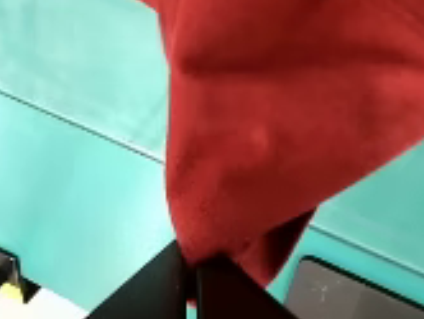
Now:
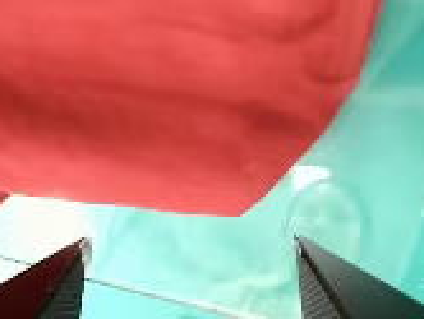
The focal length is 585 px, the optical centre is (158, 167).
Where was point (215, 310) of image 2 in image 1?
[370, 253]
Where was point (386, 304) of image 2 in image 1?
on the gripper
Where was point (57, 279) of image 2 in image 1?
on the gripper
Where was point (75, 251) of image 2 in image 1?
on the gripper
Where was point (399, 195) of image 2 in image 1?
out of view
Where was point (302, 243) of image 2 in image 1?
on the gripper
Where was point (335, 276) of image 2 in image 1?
on the gripper
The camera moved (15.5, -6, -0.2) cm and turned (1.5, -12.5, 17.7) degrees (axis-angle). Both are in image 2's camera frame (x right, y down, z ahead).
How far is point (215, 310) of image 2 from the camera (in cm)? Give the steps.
Same point in image 1: (370, 253)
Lens distortion: small
Corrected for the turn = (370, 253) rotated by (-1.5, 12.5, -17.7) degrees = (550, 181)
Disparity in x = 550 − 215 = 335 px
Pixels from centre = 550 − 158 = 392 px
Depth = (focal length × move right − pixels from centre × move ahead) / disparity = (585 × 15.5 − 392 × (-0.2)) / 335 = (9067.5 − (-78.4)) / 335 = 9145.9 / 335 = 27.3 cm
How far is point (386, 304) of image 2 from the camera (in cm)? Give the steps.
Same point in image 1: it moves with the camera, so can't triangulate
Depth ≈ 11.9 cm
